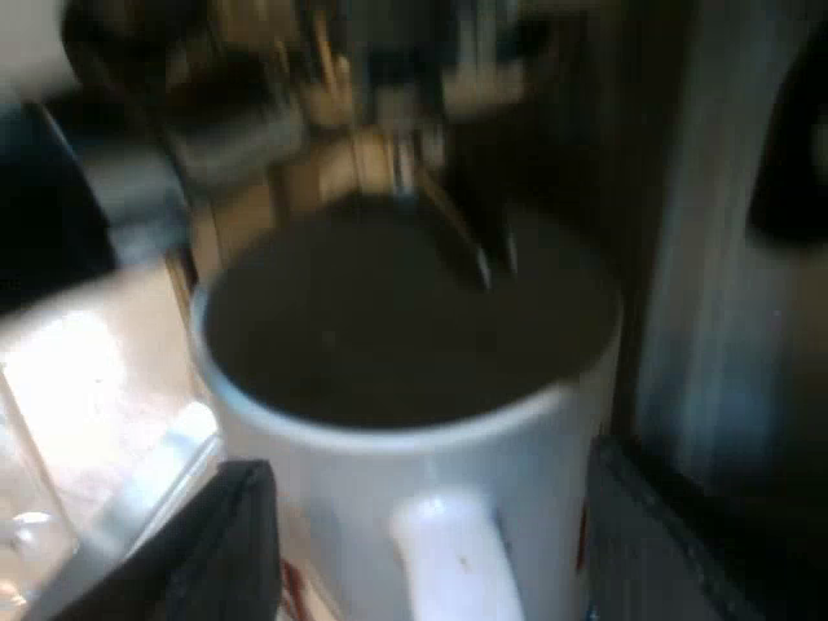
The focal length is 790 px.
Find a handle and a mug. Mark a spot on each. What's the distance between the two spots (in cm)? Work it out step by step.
Handle: at (461, 581), depth ≈ 11.4 cm
Mug: at (423, 410), depth ≈ 12.6 cm
Gap in the image plane ≈ 2.4 cm
Depth gap = 12.6 - 11.4 = 1.2 cm
Total distance = sqrt(gap in the image plane^2 + depth gap^2) = sqrt(2.4^2 + 1.2^2) = 2.7 cm
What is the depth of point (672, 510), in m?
0.094
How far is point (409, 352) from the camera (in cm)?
13.3
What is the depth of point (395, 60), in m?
0.106
